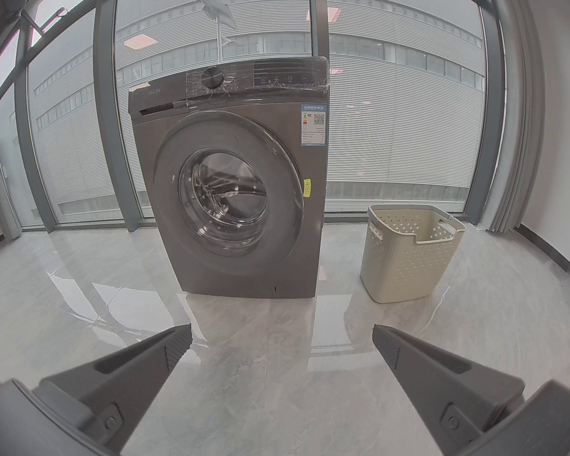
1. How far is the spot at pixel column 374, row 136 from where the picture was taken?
The depth is 117 centimetres.
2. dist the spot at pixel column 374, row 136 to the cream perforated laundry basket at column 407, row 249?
About 91 centimetres apart.
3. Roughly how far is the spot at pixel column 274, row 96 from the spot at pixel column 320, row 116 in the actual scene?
~13 centimetres
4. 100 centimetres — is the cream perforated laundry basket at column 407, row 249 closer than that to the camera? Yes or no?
Yes.
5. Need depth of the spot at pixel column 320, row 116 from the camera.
Estimated at 47 centimetres.
